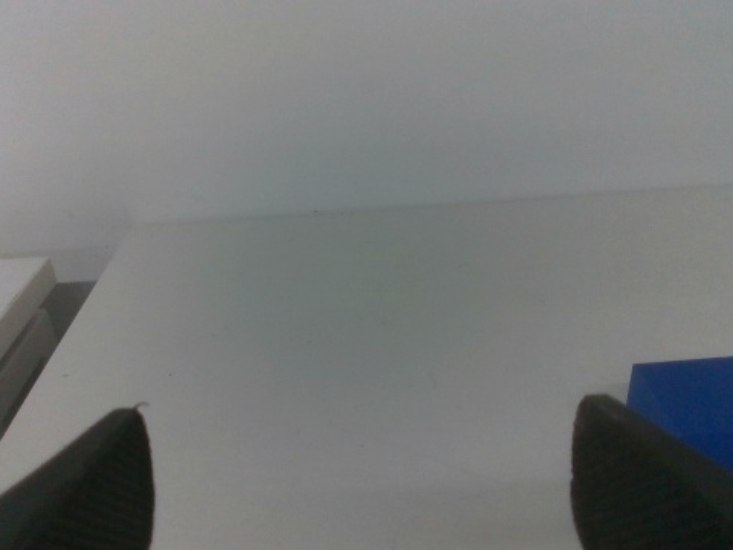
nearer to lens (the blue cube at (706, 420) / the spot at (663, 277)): The blue cube at (706, 420).
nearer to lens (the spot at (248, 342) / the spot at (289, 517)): The spot at (289, 517).
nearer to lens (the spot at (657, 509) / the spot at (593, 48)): The spot at (657, 509).
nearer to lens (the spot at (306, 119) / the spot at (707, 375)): The spot at (707, 375).
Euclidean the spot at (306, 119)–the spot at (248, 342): 8.8 inches.
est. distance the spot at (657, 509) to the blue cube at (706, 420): 8.9 inches.
